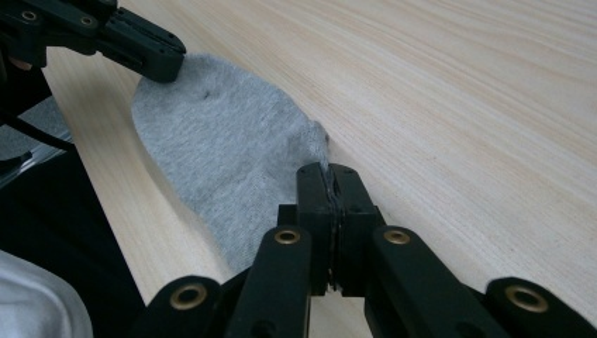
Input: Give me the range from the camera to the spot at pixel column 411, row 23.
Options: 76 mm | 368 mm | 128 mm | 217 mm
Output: 217 mm
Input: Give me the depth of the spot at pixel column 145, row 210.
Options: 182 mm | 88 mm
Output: 182 mm
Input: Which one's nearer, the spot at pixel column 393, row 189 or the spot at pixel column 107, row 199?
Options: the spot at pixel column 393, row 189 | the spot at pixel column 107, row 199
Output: the spot at pixel column 393, row 189
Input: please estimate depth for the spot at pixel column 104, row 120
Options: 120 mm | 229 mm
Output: 229 mm
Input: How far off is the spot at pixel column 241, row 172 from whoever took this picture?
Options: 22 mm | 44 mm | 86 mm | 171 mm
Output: 171 mm
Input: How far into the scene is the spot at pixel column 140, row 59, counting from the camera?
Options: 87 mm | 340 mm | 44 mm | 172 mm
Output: 172 mm
